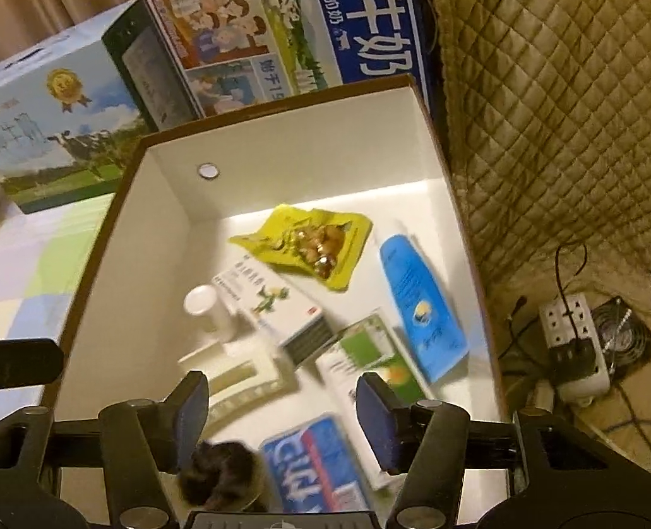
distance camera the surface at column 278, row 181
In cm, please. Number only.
43.8
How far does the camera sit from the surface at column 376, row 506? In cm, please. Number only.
23.9
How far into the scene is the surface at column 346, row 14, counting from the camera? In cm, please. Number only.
41.7
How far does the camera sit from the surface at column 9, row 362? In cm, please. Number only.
15.0
